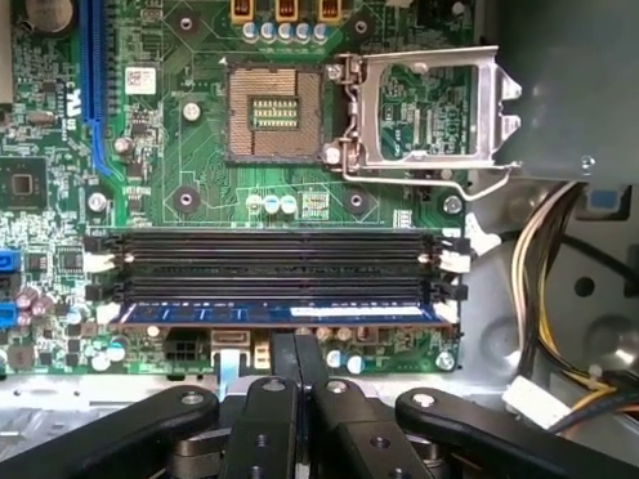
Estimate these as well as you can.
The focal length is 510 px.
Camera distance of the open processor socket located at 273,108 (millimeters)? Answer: The open processor socket located at 273,108 sits about 219 mm away.
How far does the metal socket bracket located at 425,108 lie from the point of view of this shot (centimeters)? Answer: Close to 22.2 cm.
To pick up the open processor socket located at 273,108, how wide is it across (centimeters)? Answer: 4.0 cm wide.
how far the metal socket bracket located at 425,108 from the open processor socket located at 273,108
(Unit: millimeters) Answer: Best guess: 67 mm.
